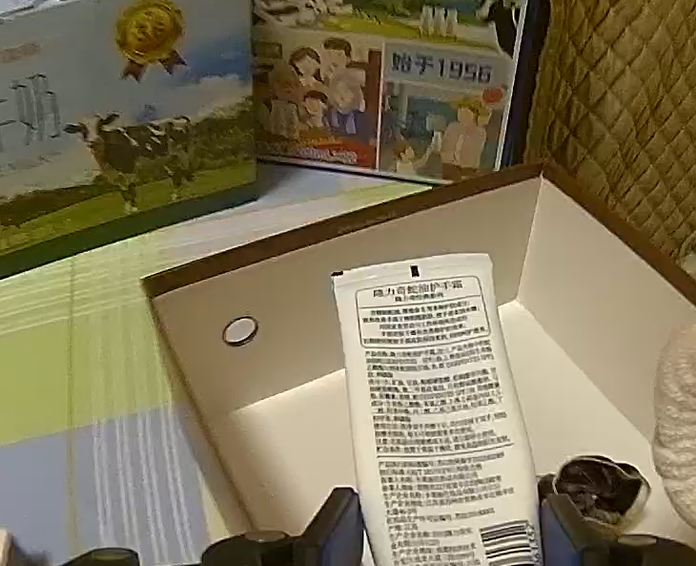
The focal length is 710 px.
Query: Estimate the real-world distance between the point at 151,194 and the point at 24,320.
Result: Approximately 13.2cm
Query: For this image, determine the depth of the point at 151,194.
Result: Approximately 52.2cm
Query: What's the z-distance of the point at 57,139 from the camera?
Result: Approximately 45.7cm
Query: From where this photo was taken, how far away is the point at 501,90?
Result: Approximately 51.7cm
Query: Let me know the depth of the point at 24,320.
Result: Approximately 47.4cm
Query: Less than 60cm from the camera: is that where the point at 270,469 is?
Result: Yes
